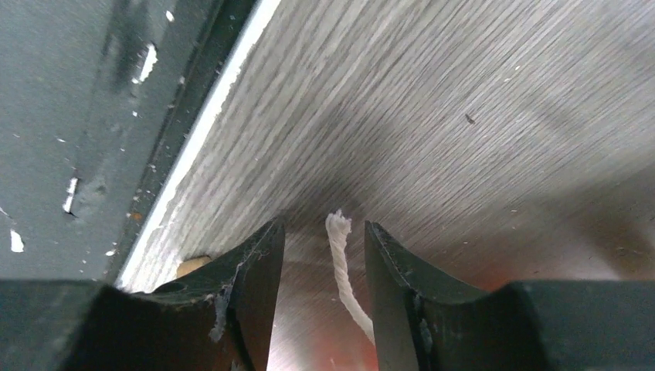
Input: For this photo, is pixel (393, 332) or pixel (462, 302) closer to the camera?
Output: pixel (462, 302)
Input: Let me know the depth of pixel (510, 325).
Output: 0.037 meters
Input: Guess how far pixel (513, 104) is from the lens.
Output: 0.129 meters
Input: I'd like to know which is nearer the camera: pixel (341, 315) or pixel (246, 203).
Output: pixel (246, 203)
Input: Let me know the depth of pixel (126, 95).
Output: 0.091 meters
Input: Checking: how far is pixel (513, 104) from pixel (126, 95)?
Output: 0.133 meters
